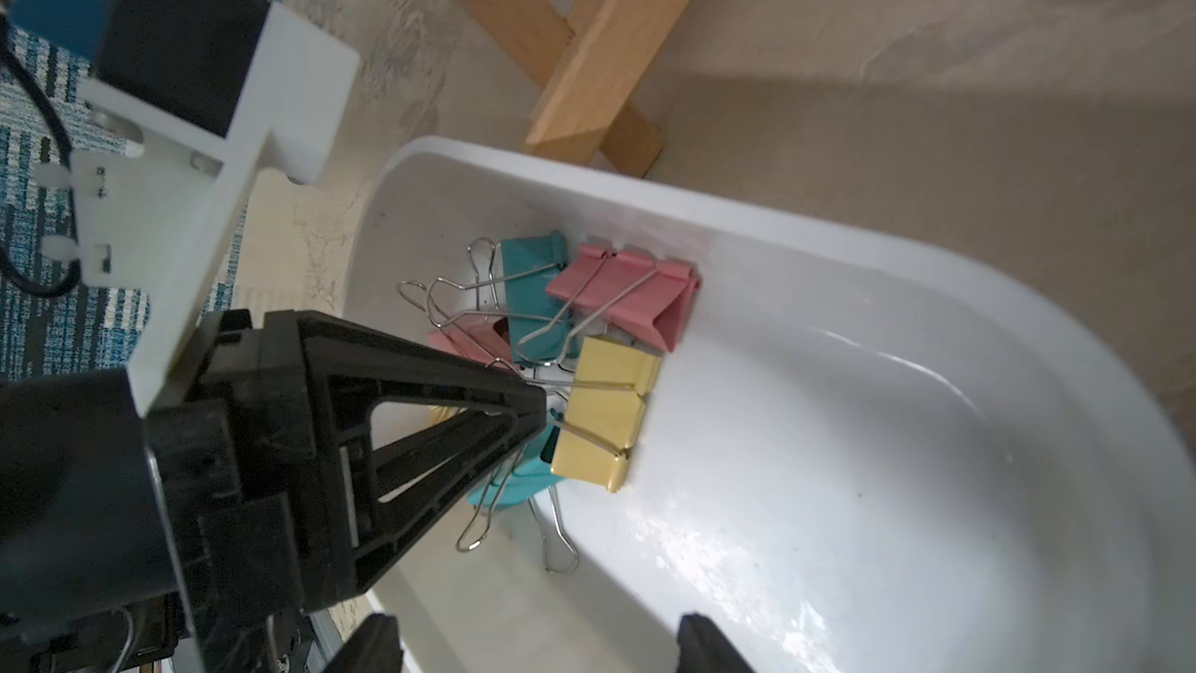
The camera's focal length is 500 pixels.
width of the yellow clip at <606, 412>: 2.7 centimetres
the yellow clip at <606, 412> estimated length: 5.0 centimetres
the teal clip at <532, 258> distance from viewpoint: 20.9 centimetres
